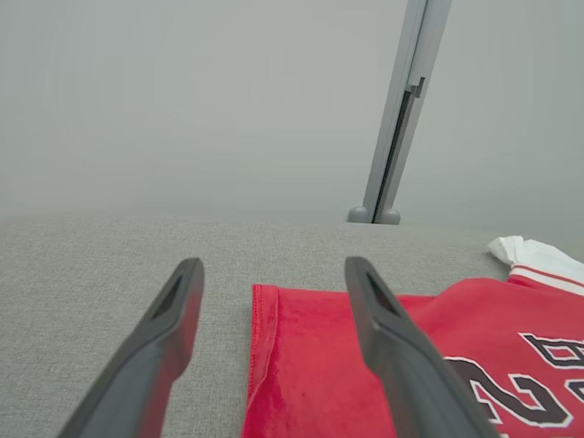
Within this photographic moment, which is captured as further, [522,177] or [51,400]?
[522,177]

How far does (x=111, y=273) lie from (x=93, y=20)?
508 millimetres

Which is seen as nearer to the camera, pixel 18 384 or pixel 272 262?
pixel 18 384

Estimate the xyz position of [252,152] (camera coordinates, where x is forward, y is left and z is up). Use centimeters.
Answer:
(71.6, 7.8, 13.2)

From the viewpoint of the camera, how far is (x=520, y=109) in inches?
27.19

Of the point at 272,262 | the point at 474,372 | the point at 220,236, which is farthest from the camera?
the point at 220,236

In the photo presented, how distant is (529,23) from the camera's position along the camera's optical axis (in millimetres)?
624

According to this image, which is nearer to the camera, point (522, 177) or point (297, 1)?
point (297, 1)

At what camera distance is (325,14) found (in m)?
0.614

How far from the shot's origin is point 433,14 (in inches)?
24.33

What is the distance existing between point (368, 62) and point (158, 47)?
37.0 cm

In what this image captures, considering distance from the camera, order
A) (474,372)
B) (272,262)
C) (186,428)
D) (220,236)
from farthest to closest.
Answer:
(220,236) > (272,262) > (474,372) > (186,428)

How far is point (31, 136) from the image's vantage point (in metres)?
0.676

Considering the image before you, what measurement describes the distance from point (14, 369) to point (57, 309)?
0.058m

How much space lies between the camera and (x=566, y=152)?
2.404 ft

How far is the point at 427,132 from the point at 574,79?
28.0 centimetres

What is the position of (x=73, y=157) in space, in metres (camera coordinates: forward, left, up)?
(0.701, 0.436, 0.124)

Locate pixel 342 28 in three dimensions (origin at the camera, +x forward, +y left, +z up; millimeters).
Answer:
(624, -86, 325)

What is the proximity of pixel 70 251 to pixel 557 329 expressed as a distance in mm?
434

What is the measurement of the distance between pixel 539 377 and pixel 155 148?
0.688 meters

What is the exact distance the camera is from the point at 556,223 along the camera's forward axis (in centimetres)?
81.1

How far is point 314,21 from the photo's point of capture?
0.617 m

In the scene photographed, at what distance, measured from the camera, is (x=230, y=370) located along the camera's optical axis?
22.5 centimetres
